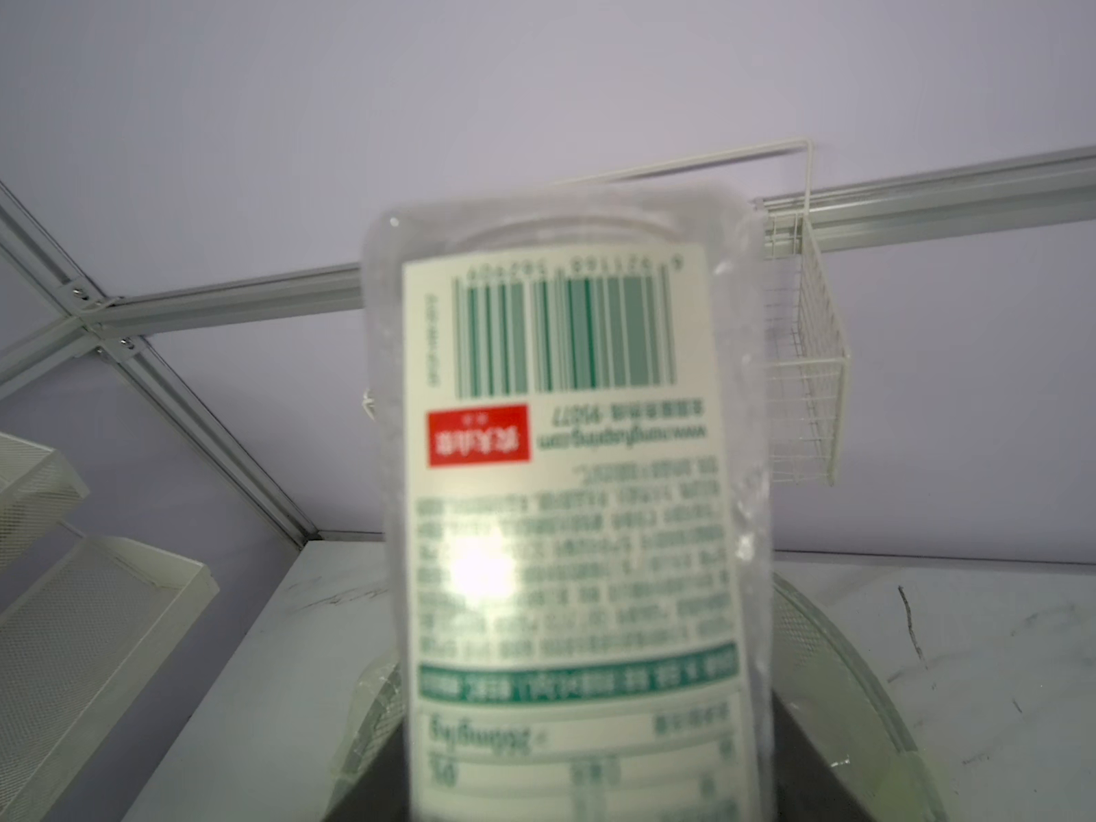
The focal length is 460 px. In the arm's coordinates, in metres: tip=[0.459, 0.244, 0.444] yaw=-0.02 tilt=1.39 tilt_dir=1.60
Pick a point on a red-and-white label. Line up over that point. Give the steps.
Red-and-white label: at (472, 435)
Spot straight below the gripper: (586, 661)
Error right in the image ≈ 0.001 m
Error up in the image ≈ 0.000 m
Image right, in the arm's axes = (cos(yaw), sin(yaw)) = (cos(-0.02), sin(-0.02)) = (1.000, -0.020)
Image up, in the arm's axes = (-sin(yaw), cos(yaw)) = (0.020, 1.000)
Move = error right * image right + error up * image up = 0.001 * (1.000, -0.020) + 0.000 * (0.020, 1.000) = (0.001, 0.000) m
Target = tip + move = (0.459, 0.244) + (0.001, 0.000) = (0.460, 0.244) m
Length of the move = sqrt(0.001^2 + 0.000^2) = 0.001 m
Lined up before the move (within 0.02 m)? 0.001 < 0.02, so yes
